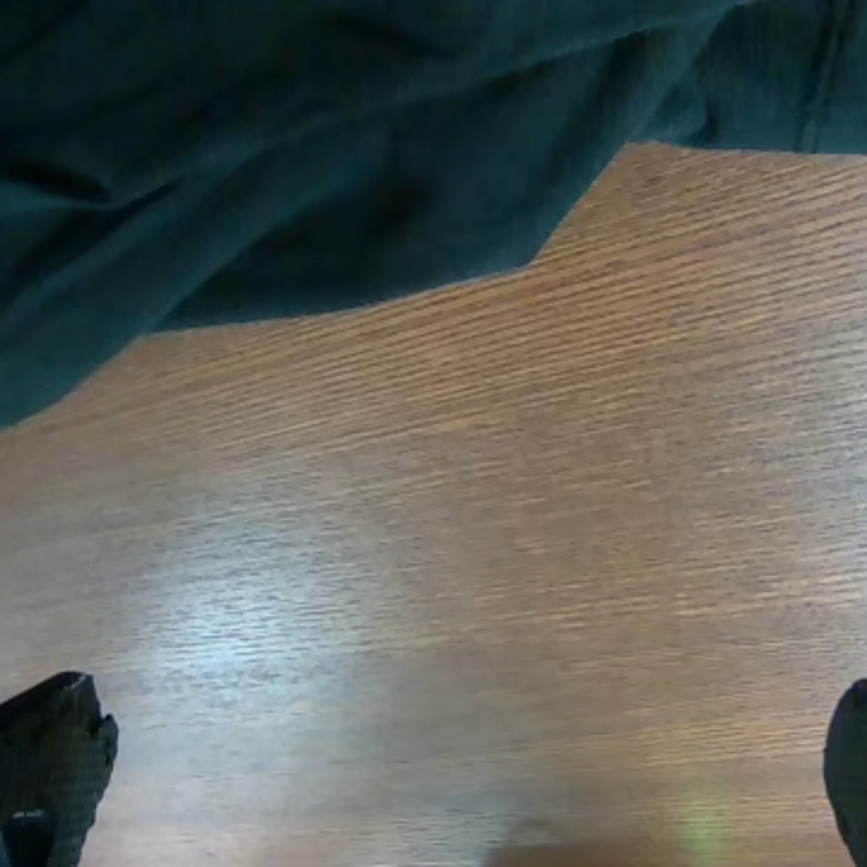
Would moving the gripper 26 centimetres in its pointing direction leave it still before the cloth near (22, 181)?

nope

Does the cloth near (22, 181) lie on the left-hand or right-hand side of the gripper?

That's left.

